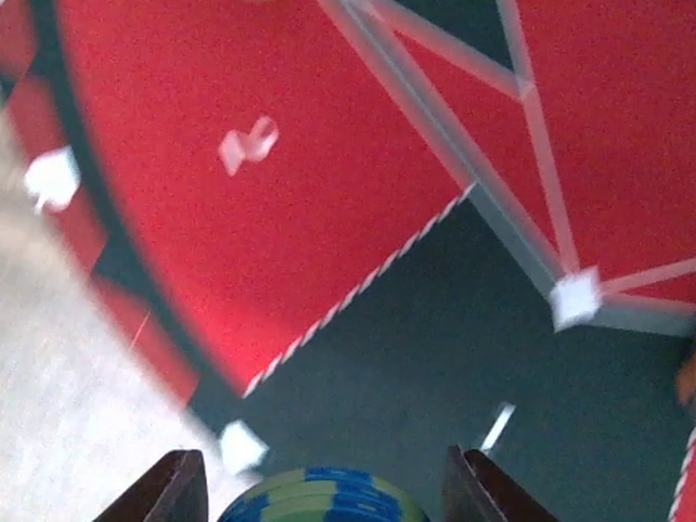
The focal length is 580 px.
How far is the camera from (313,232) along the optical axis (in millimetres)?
167

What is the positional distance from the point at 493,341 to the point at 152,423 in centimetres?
10.5

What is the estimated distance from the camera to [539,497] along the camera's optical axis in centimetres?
17.7

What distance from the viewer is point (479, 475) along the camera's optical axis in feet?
0.252

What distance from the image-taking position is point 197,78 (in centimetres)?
16.2

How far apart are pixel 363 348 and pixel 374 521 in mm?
96

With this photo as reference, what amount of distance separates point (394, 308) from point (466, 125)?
0.056m

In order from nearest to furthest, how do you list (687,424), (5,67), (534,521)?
(534,521) < (5,67) < (687,424)

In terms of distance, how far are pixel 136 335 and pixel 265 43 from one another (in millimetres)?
91

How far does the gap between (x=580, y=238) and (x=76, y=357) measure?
15.3 cm

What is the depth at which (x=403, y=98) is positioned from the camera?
6.54 inches

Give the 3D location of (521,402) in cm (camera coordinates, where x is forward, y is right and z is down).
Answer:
(17.5, 5.1, 4.2)

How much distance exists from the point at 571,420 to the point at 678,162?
8.1 cm

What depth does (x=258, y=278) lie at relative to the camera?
0.167 m

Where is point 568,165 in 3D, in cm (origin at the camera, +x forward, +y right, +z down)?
(17.0, 6.3, -2.7)

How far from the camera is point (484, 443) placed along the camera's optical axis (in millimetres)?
175

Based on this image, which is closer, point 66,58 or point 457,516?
point 457,516

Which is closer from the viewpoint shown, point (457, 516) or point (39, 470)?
point (457, 516)

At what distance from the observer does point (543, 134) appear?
169mm

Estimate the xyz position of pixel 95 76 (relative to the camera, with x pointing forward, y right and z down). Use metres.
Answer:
(0.160, -0.071, -0.052)

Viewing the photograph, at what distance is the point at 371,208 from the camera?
168 millimetres

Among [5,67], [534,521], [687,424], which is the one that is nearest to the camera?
[534,521]

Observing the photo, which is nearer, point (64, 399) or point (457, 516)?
point (457, 516)
